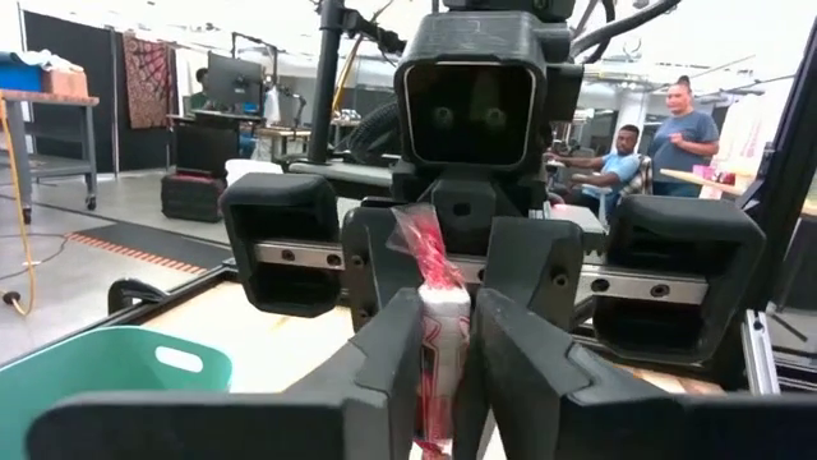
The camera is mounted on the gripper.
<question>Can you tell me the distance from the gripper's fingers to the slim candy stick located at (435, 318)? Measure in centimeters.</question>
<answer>1.1 cm, roughly.</answer>
